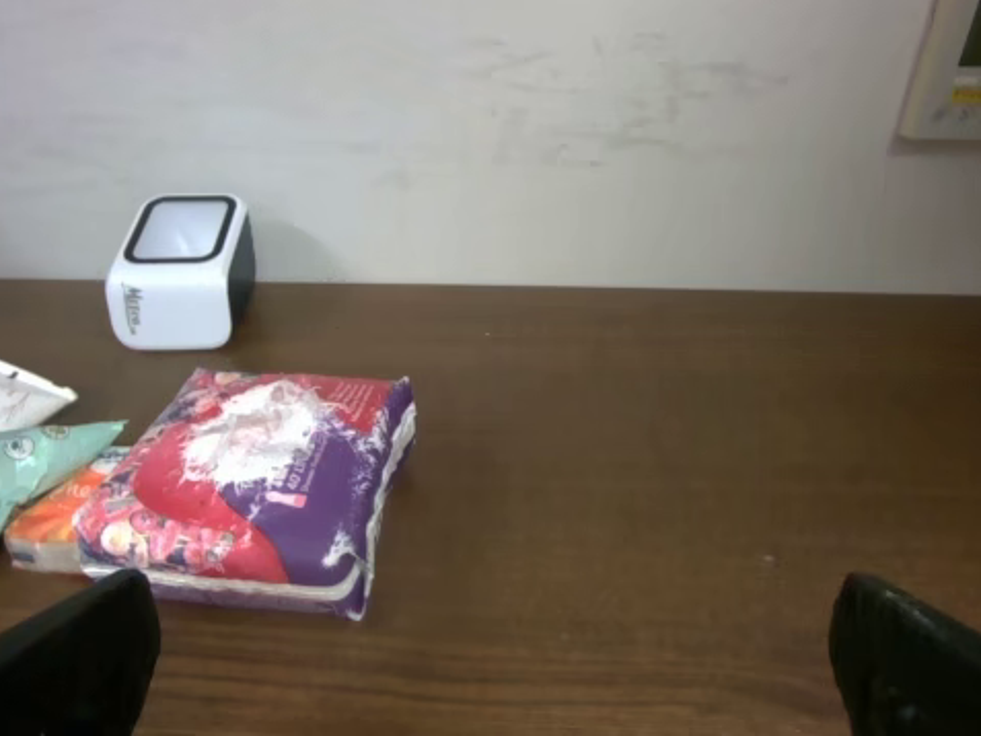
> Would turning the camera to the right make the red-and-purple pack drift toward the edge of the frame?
yes
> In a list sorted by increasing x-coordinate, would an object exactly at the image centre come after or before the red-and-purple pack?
after
